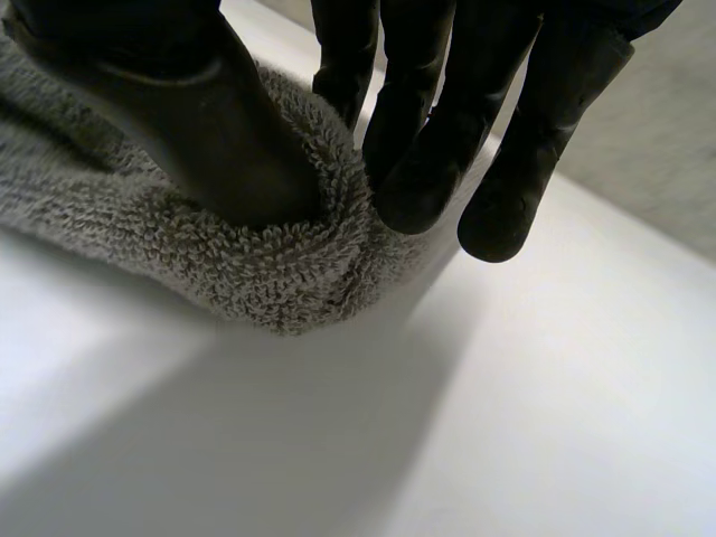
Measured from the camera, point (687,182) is 51.7 centimeters away.
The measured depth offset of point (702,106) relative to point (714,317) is 6.6 centimeters.
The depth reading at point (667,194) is 53.1 centimeters.
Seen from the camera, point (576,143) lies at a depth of 55.8 centimeters.
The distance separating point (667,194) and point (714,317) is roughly 17.7 centimeters.
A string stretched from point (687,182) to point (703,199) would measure 2.7 centimeters.
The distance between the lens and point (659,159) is 52.3 centimeters.
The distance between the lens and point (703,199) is 51.6 centimeters.
